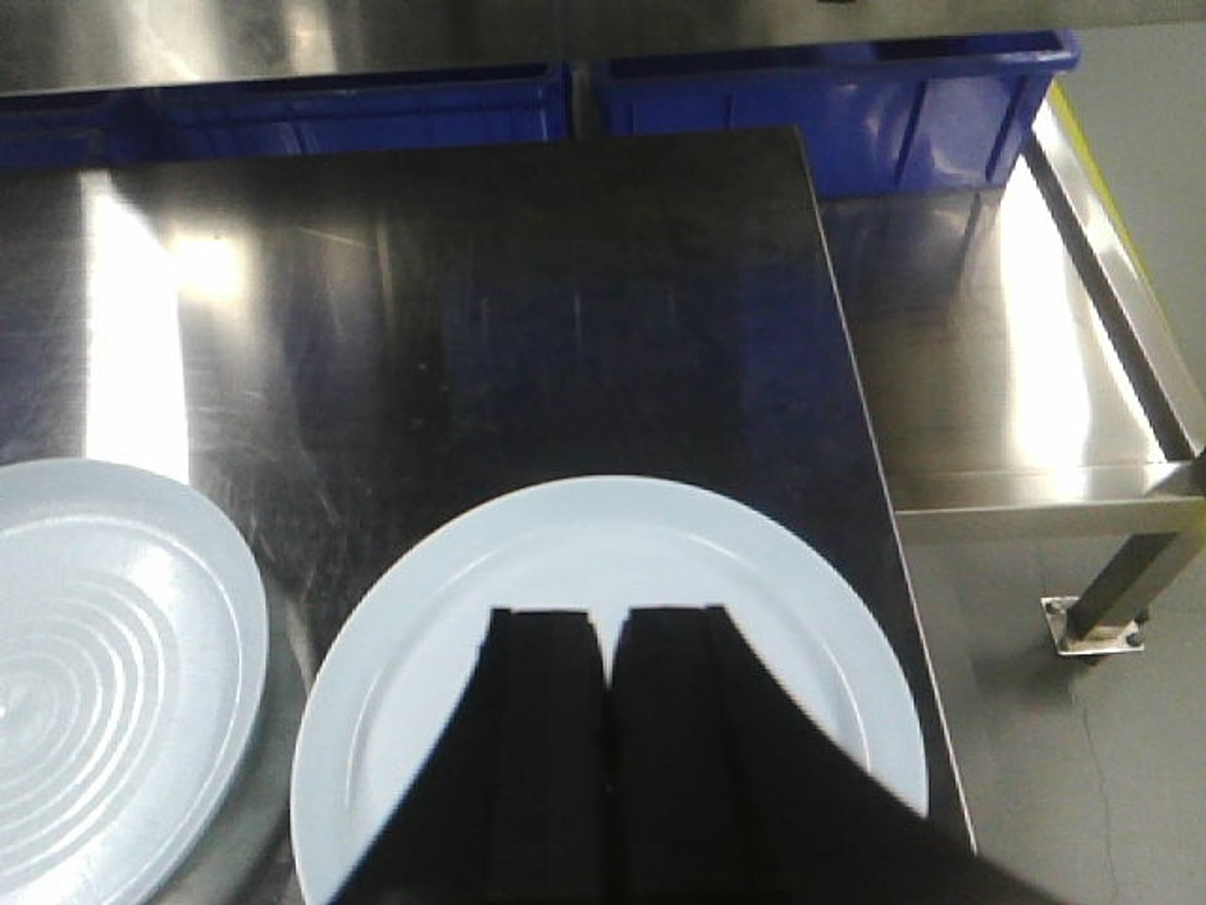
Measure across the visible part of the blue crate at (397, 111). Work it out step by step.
Real size ≈ 40.9 cm
Edges: (160, 125), (568, 101)
Size in the image = sqrt((568 - 160)^2 + (125 - 101)^2) = 409 px
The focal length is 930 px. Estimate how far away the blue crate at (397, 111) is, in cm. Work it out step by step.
Distance = focal length * real size / size in the image = 930 * 40.9 / 409 = 93.0 cm
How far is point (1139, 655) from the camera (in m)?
1.127
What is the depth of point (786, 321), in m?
0.401
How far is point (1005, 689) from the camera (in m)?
1.119
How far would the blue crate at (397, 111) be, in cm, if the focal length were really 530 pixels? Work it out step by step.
Distance = focal length * real size / size in the image = 530 * 40.9 / 409 = 53.0 cm
